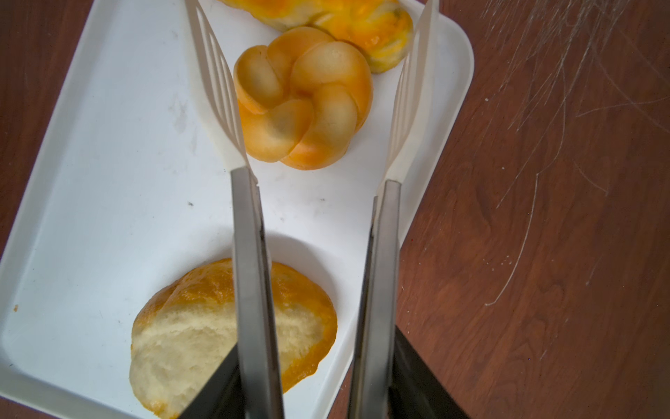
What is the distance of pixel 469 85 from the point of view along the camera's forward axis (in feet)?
0.595

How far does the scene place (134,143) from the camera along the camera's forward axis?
17.6 cm

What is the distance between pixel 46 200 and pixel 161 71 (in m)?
0.125

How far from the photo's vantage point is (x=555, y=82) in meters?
0.192

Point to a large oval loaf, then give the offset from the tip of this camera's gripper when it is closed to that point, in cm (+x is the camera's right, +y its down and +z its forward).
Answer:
(203, 333), offset (-7.0, 1.8, 4.1)

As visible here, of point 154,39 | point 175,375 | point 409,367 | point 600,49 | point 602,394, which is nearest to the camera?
point 409,367

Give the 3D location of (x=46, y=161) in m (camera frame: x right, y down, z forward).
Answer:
(-0.203, -0.030, 0.172)

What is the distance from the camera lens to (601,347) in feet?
0.697

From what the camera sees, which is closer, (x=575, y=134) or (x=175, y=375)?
(x=175, y=375)

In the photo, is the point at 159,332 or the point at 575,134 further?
the point at 575,134

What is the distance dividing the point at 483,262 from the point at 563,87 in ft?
0.486

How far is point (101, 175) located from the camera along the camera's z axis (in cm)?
17.6

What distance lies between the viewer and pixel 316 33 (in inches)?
6.04

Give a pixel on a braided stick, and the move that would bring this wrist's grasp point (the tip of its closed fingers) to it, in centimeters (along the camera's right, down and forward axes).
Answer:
(337,21), offset (0.9, -16.2, 5.8)

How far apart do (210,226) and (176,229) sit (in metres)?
0.026

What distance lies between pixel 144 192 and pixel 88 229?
0.051m

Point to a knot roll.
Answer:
(303, 97)

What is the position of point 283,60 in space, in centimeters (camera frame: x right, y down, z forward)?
(-2.5, -8.5, 14.8)

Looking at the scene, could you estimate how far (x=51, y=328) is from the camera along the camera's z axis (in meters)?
0.184

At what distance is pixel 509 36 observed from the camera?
0.187 metres
